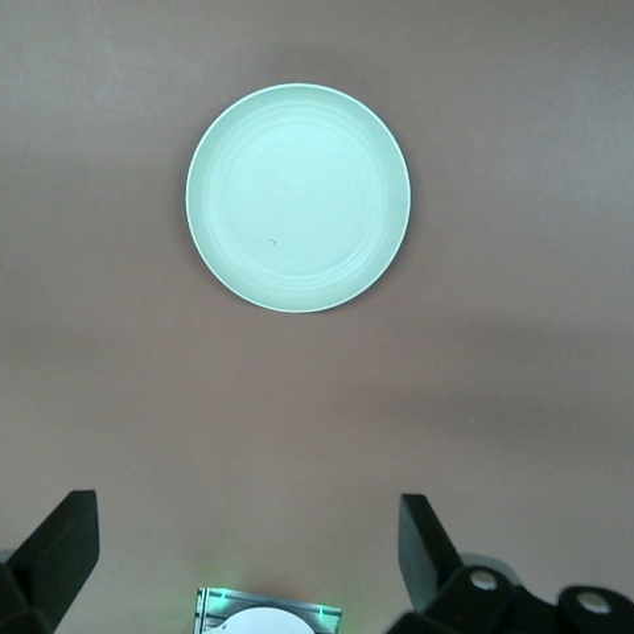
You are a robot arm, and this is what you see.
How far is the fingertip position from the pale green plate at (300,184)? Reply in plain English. 41.6 cm away.
